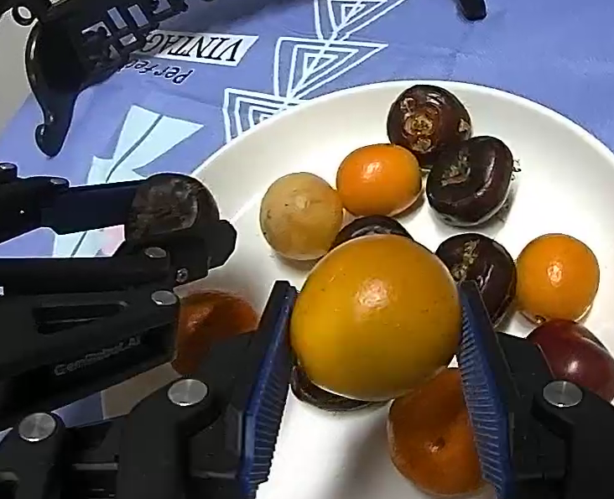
Depth-wise, the point at (464,18) or the point at (286,189): which comes first? Reply in plain English. Answer: I'd say the point at (286,189).
I'd like the distance from the camera to the point at (369,351). Reply in plain English. Answer: About 10.2 centimeters from the camera.
Can you tell how far the point at (485,402) is from the camera? Reply in plain English. Answer: Maybe 8.8 centimeters.
If I'm looking through this camera, how far away is the point at (447,376)? Reply in plain English. Answer: 16.6 centimeters.
What's the camera depth reading for the point at (212,34)? Reply in plain English. Answer: Approximately 41.8 centimeters.
